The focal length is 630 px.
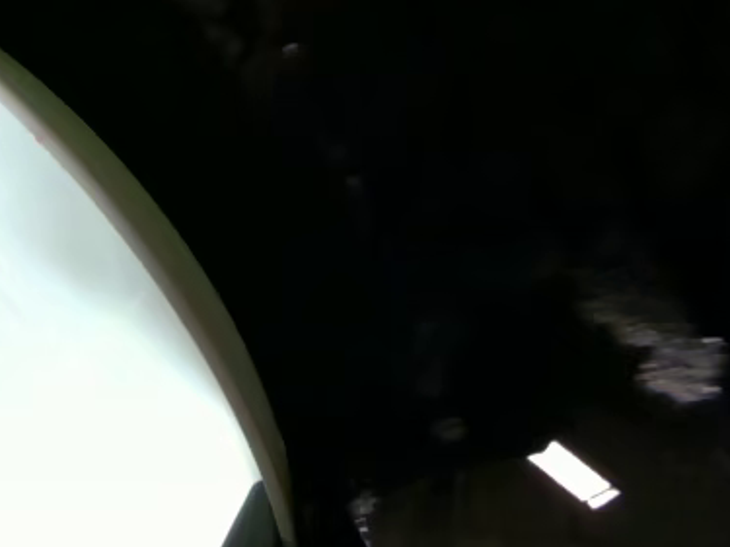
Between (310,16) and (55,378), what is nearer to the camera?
(310,16)

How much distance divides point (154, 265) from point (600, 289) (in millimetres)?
58

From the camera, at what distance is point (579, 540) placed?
0.310 ft

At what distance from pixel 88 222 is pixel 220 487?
0.047 m

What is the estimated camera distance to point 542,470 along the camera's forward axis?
0.090 meters

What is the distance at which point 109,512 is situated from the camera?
106 mm

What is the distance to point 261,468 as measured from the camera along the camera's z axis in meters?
0.091

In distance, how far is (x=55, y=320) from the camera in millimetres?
95

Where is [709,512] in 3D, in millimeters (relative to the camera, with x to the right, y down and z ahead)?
(46, 32, 91)

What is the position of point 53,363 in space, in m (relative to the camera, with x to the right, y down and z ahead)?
(-0.052, 0.015, 0.098)

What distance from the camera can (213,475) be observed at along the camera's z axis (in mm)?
99

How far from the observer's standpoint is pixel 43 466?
106mm

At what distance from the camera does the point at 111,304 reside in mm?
91

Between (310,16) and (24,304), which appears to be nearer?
(310,16)

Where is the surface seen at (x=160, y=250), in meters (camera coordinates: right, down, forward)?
(-0.029, -0.003, 0.086)

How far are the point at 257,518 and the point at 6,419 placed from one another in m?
0.059

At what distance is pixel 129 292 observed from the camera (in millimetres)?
90

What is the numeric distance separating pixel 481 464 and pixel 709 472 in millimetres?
29

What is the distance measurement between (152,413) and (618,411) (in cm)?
6.7
